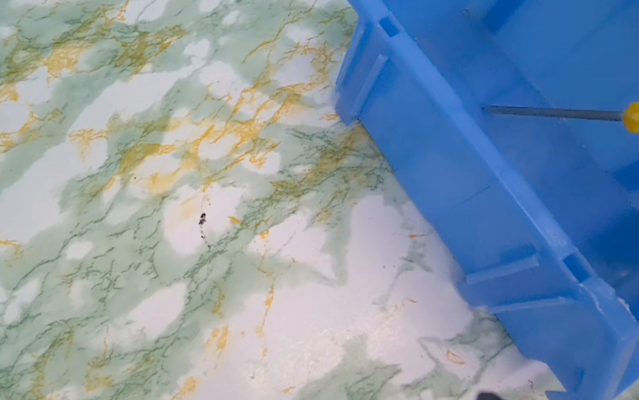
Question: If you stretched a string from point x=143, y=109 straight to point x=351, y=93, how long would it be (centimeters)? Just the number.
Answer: 14.7

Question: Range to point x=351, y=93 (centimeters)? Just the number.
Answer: 33.5

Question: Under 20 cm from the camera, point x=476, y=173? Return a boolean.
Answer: false

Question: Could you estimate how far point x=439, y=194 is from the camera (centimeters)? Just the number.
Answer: 33.0

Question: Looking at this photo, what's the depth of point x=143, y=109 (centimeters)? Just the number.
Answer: 34.2

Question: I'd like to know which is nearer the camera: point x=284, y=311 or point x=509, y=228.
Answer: point x=509, y=228

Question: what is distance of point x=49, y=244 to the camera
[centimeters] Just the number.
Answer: 30.7

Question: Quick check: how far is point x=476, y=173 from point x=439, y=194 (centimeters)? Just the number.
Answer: 5.6

